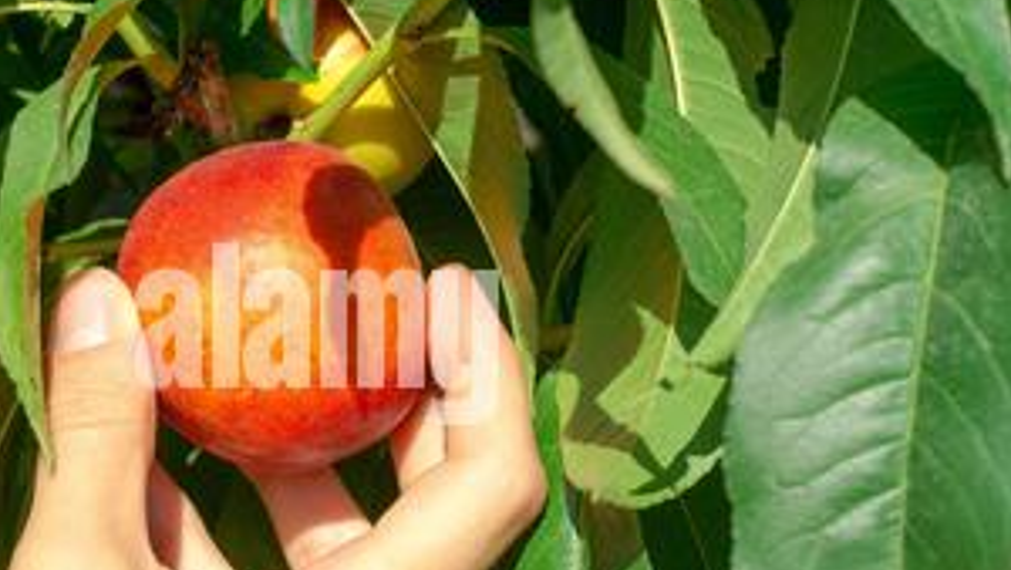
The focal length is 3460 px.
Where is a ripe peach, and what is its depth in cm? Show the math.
Location: (278, 305)
Opposite edges: (220, 153), (335, 460)
Apparent size = √((335 − 220)² + (460 − 153)²) = 328 px
Physical size ≈ 6.3 cm
Distance from the camera = focal length × physical size / apparent size = 3460 × 6.3 / 328 = 66.5 cm
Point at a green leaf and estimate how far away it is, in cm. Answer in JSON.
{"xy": [898, 467], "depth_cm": 62.5}
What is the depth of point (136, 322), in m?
0.675
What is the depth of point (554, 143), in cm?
76.9
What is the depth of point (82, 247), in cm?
70.7
